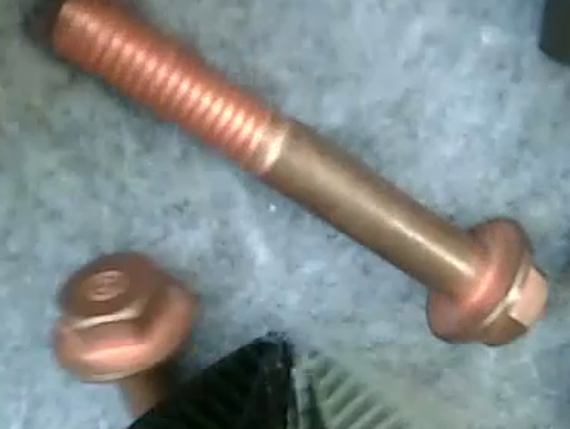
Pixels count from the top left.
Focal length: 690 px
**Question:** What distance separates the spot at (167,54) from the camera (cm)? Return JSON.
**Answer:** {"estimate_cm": 8.6}

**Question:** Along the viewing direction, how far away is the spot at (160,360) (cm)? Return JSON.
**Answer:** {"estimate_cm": 10.5}

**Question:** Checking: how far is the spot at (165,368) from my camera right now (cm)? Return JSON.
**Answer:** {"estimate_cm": 11.3}

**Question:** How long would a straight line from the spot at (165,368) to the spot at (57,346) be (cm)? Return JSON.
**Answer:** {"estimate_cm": 1.8}

